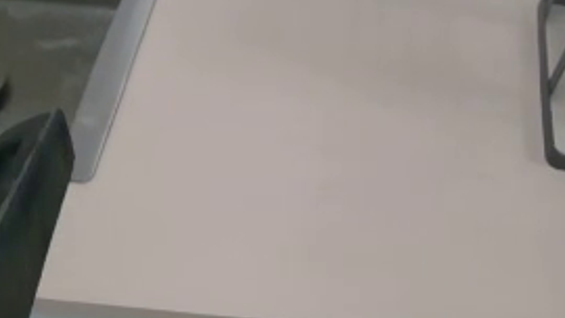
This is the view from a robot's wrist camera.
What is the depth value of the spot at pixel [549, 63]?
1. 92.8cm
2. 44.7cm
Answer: 2. 44.7cm
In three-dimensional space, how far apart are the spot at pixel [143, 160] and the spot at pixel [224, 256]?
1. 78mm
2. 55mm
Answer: 1. 78mm
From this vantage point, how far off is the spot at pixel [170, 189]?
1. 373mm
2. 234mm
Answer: 1. 373mm
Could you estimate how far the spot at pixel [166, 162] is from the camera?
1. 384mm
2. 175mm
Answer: 1. 384mm
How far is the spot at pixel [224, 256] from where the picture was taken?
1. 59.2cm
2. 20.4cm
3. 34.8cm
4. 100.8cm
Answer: 3. 34.8cm
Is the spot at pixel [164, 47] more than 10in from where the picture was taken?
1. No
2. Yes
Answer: 2. Yes
